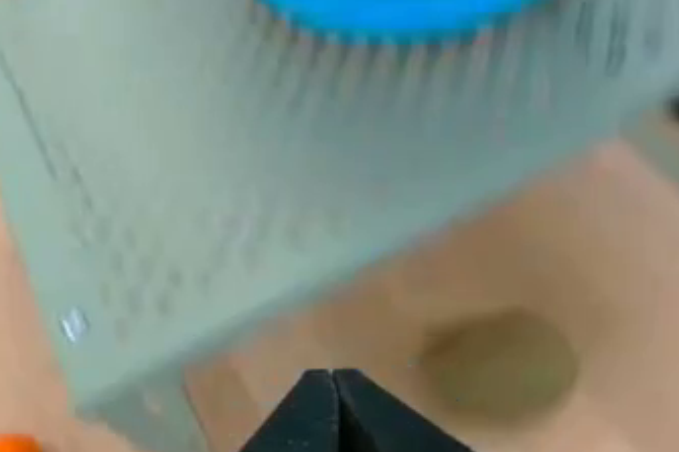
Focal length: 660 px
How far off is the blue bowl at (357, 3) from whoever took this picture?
Somewhere near 22.7 cm.
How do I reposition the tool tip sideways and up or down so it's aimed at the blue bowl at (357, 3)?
2.2 cm right and 6.7 cm up, roughly.
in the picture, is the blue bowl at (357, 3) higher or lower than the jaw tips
In the picture, the blue bowl at (357, 3) appears higher than the jaw tips.
